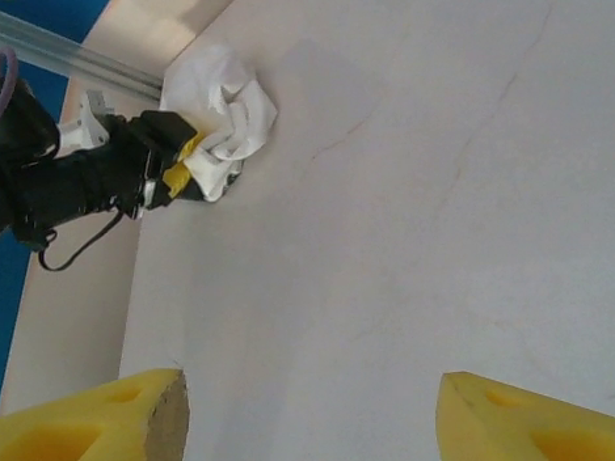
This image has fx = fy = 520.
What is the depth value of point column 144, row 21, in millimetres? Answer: 719 millimetres
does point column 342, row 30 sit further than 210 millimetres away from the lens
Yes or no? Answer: yes
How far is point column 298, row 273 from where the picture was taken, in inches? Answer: 16.9 inches
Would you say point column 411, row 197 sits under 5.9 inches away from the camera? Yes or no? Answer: no
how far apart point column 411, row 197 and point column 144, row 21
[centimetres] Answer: 55.1 centimetres
